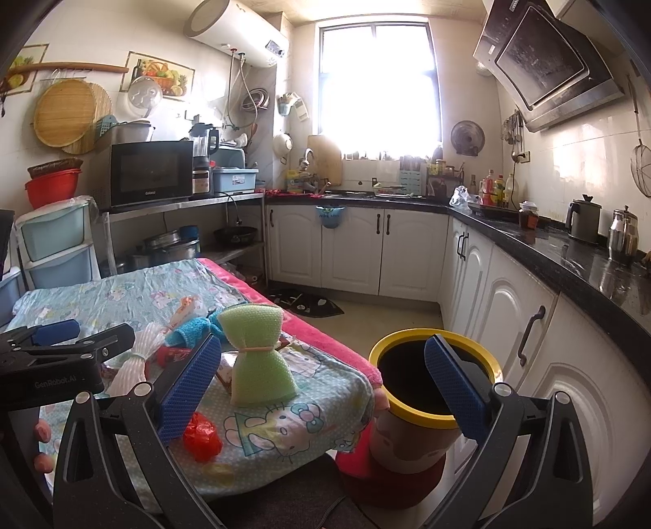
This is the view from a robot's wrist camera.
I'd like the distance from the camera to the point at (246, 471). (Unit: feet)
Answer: I'd estimate 0.6 ft.
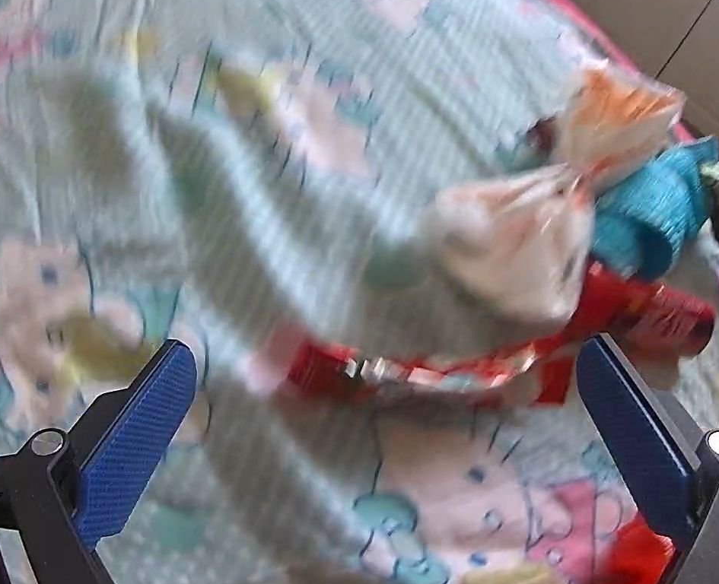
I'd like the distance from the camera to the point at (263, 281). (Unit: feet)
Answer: I'd estimate 0.6 ft.
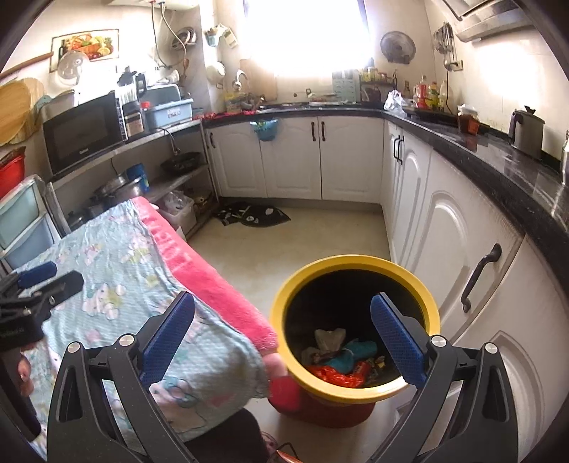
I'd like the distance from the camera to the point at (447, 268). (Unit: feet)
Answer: I'd estimate 1.1 ft.
